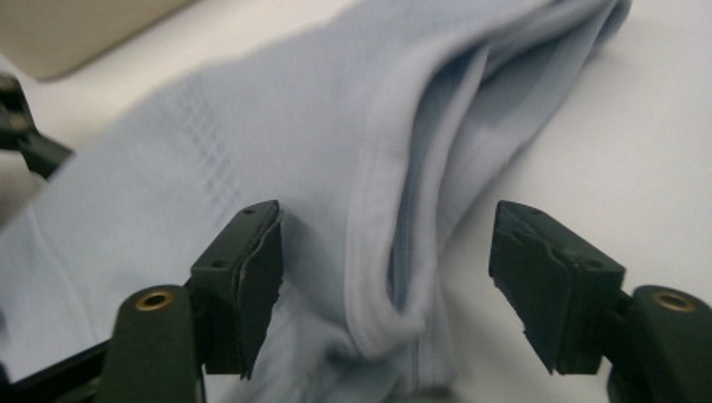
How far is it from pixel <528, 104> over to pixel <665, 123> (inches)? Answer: 2.0 inches.
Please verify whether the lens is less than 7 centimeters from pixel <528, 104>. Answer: No.
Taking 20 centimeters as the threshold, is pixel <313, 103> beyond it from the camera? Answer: No.
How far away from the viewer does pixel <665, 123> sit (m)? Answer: 0.142 meters.
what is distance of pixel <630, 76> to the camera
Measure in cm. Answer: 16.1 centimeters.
